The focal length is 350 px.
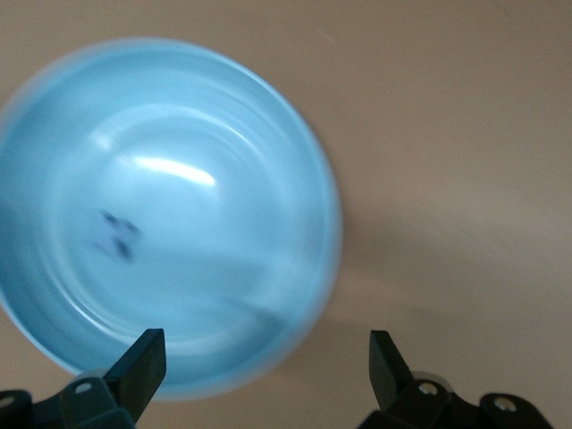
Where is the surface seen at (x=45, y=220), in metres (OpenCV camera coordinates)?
(-0.146, 0.001, 0.206)

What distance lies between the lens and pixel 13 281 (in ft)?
0.65

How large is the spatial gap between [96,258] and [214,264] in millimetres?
73

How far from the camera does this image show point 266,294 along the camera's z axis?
8.46 inches

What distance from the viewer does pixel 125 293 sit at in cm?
21.6

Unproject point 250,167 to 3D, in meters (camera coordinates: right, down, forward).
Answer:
(-0.023, -0.031, 0.210)

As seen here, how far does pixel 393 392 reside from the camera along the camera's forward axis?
11.4 centimetres

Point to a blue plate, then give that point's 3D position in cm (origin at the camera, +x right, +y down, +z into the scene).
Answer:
(268, 162), at (-1.2, -3.4, 20.8)

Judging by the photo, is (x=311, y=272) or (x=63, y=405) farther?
(x=311, y=272)

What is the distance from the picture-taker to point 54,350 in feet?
0.65

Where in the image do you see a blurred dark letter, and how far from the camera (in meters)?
[115, 236], 0.210 meters

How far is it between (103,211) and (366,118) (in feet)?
0.56

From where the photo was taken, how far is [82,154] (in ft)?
0.67

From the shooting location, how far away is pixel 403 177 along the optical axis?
217mm

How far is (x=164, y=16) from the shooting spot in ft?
0.68

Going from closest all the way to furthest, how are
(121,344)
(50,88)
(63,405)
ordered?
(63,405), (50,88), (121,344)

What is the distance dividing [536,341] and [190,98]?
0.888ft

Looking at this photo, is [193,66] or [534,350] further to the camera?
[534,350]

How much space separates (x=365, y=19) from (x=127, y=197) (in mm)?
182
